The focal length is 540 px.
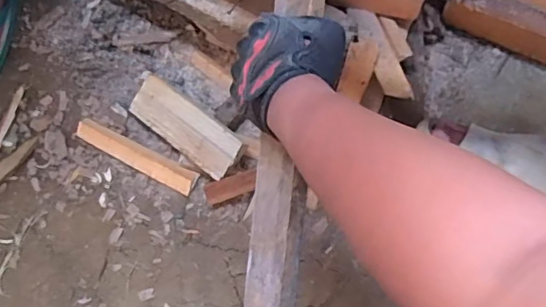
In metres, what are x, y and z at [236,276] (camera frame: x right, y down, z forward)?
(-0.048, 0.159, 0.699)

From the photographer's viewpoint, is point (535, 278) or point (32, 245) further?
point (32, 245)

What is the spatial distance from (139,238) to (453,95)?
0.47m

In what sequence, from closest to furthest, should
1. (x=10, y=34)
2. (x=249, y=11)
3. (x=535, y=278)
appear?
(x=535, y=278)
(x=249, y=11)
(x=10, y=34)

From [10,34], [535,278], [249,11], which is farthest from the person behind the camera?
[10,34]

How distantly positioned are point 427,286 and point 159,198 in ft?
1.75

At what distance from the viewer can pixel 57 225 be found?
2.385 feet

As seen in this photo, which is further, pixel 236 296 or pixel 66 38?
pixel 66 38

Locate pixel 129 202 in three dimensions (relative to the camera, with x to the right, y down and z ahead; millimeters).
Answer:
(-193, 66, 727)

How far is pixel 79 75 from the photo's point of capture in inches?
30.25

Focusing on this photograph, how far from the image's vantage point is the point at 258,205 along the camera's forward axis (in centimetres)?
51.5

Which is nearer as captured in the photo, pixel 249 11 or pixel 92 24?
pixel 249 11

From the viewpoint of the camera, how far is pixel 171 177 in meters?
0.72

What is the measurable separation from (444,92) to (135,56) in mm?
439

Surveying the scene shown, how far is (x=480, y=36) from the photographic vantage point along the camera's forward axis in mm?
751

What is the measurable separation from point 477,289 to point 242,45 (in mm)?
330

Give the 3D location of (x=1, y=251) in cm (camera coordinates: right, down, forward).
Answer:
(-36.4, 13.1, 72.4)

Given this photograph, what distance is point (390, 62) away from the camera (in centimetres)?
66.9

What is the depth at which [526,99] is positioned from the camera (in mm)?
730

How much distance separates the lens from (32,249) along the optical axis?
2.372 ft

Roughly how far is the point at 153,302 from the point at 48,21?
42.9 cm

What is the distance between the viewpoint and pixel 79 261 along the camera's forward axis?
2.354ft

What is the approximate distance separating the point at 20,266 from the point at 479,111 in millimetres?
650
